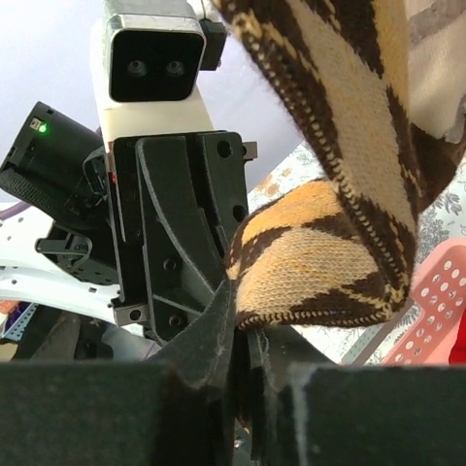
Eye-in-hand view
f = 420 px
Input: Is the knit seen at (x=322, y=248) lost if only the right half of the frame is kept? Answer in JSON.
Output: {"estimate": "no"}
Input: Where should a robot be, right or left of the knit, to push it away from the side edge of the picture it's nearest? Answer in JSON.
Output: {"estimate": "right"}
